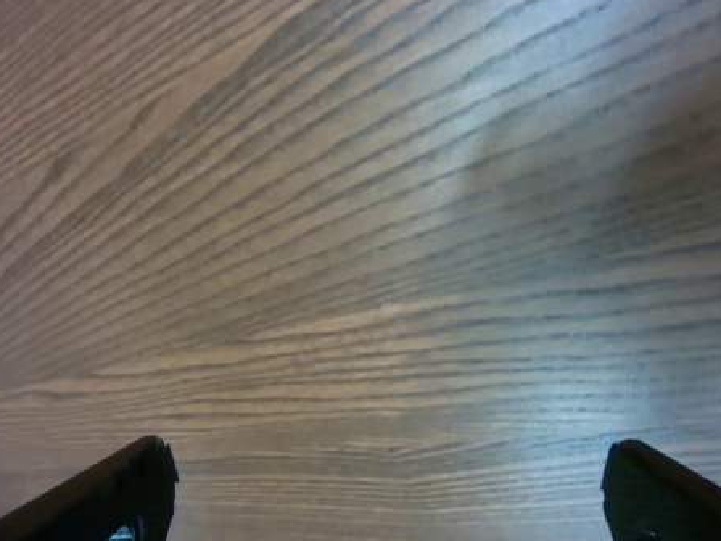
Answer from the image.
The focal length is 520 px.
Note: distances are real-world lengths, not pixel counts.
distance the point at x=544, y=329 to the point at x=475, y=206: 5.5 centimeters
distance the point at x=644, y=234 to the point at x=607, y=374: 5.7 centimeters
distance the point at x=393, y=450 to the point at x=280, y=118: 16.4 centimeters
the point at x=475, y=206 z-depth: 19.3 centimeters
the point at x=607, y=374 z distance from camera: 19.5 centimeters
